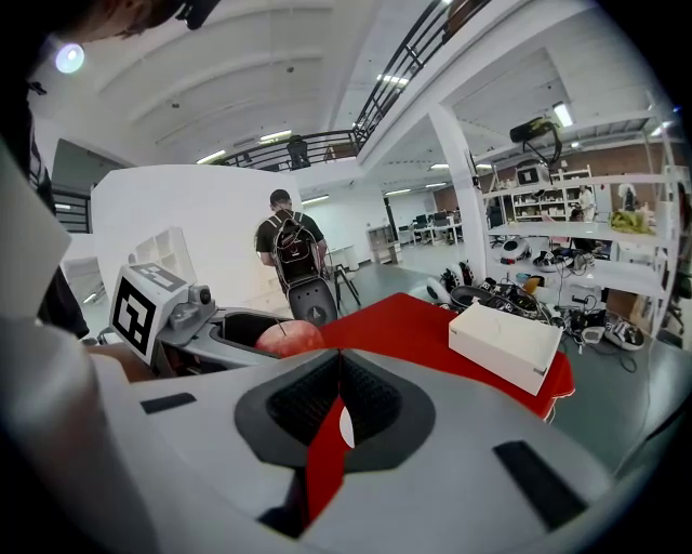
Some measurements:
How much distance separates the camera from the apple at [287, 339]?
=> ~15.5 centimeters
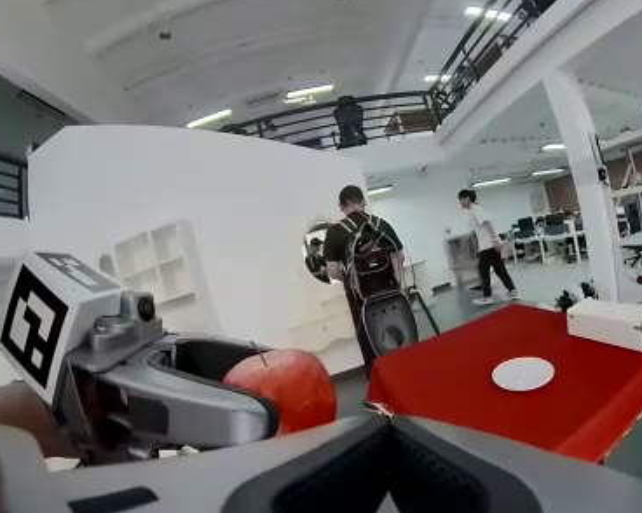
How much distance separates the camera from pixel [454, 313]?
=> ~334.5 centimeters
